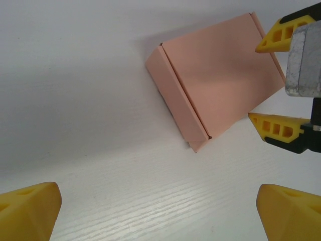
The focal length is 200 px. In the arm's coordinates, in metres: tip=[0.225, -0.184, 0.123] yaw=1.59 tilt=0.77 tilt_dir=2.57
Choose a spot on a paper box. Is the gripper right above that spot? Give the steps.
Paper box: pixel (220, 75)
Where the gripper would land: (109, 172)
Error right in the image ≈ 0.096 m
Error up in the image ≈ 0.095 m
Image right, in the arm's axes = (cos(yaw), sin(yaw)) = (cos(1.59), sin(1.59)) = (-0.019, 1.000)
Image up, in the arm's axes = (-sin(yaw), cos(yaw)) = (-1.000, -0.019)
Move = error right × image right + error up × image up = 0.096 × (-0.019, 1.000) + 0.095 × (-1.000, -0.019) = (-0.097, 0.094) m
Target = tip + move = (0.225, -0.184) + (-0.097, 0.094) = (0.128, -0.090) m
Length of the move = √((-0.097)² + 0.094²) = 0.135 m
Lined up (within 0.02 m)? 0.135 ≥ 0.02, so no
